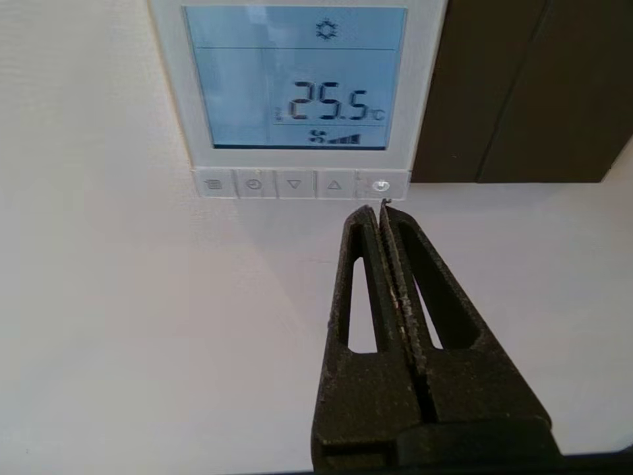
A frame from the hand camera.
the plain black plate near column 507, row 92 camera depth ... 147 millimeters
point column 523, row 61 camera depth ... 138 millimeters
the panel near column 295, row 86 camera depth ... 140 millimeters
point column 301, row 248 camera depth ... 241 millimeters
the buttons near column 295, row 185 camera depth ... 171 millimeters
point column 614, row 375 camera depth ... 345 millimeters
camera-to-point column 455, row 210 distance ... 208 millimeters
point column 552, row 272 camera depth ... 246 millimeters
